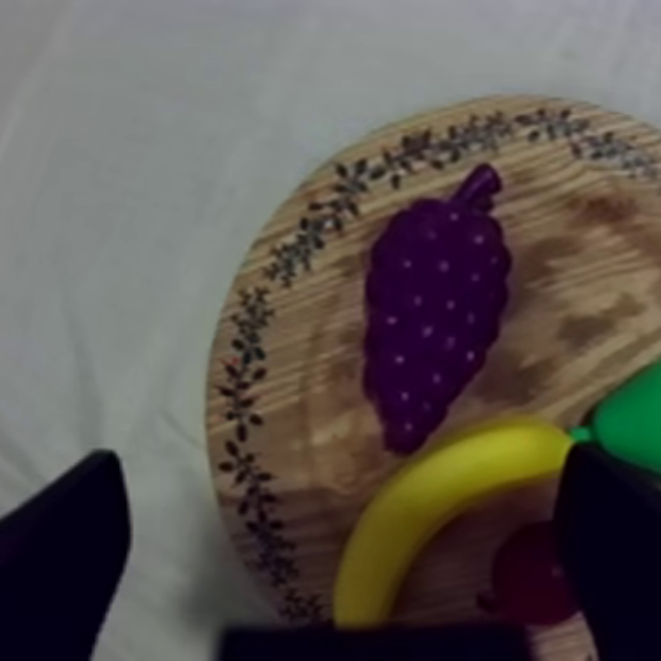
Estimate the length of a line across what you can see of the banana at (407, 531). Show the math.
Real span ~ 12.8 cm
Endpoints: (334, 595), (539, 418)
Apparent span = sqrt((539 - 334)**2 + (595 - 418)**2) = 271 px
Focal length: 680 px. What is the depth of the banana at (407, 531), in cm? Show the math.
Distance from the camera = focal length * real span / apparent span = 680 * 12.8 / 271 = 32.1 cm
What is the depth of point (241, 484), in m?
0.356
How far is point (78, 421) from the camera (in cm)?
39.9
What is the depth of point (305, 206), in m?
0.364
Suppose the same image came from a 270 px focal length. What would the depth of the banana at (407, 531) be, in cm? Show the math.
Distance from the camera = focal length * real span / apparent span = 270 * 12.8 / 271 = 12.8 cm
